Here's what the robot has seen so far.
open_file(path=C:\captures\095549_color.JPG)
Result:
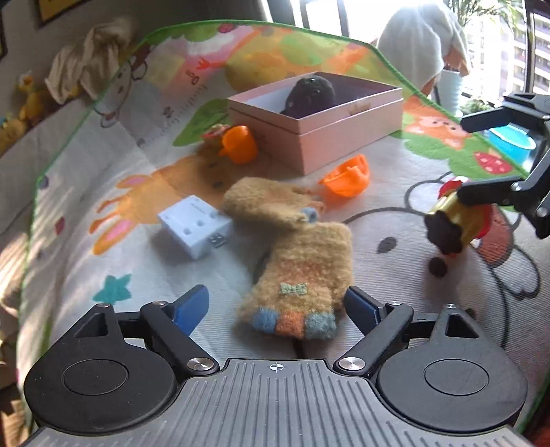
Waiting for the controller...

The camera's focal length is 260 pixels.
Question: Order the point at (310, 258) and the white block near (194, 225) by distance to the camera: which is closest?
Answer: point at (310, 258)

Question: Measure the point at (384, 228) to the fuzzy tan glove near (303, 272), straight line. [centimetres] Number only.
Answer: 9.1

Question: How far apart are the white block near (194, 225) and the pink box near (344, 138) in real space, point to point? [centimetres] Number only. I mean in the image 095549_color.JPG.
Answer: 19.8

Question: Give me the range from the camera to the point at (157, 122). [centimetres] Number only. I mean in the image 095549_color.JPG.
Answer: 54.0

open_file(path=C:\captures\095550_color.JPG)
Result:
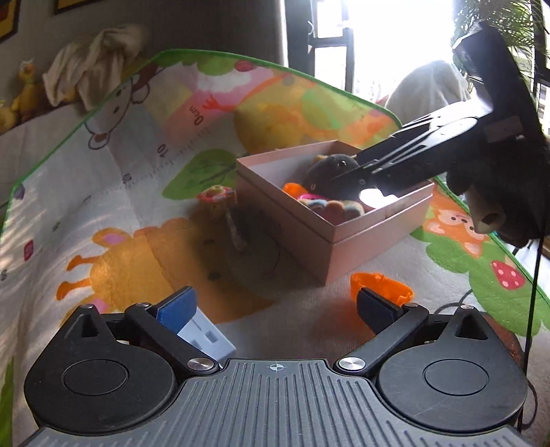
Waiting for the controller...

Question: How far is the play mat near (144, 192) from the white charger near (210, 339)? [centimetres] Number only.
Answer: 34.8

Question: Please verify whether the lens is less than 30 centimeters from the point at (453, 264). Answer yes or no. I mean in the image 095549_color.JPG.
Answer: Yes.

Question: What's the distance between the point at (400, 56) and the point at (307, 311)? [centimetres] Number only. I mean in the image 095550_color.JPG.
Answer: 263.5

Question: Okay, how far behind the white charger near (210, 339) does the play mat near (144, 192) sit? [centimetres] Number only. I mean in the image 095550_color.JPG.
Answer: 25.1

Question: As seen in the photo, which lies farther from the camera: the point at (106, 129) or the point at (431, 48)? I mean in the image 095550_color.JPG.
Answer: point at (431, 48)

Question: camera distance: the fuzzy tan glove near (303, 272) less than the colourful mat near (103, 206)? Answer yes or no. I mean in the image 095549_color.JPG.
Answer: Yes.

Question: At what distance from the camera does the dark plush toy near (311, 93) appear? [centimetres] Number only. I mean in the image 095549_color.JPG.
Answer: 32.9

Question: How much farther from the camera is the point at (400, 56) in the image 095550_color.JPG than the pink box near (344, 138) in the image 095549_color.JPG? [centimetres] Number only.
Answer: 156.3

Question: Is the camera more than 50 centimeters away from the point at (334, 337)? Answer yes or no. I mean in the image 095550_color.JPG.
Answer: No.

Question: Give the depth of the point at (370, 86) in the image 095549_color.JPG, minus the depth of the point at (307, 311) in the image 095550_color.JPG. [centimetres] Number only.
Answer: 12.6

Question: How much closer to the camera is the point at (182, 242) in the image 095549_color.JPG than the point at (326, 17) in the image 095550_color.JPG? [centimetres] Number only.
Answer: 211.5

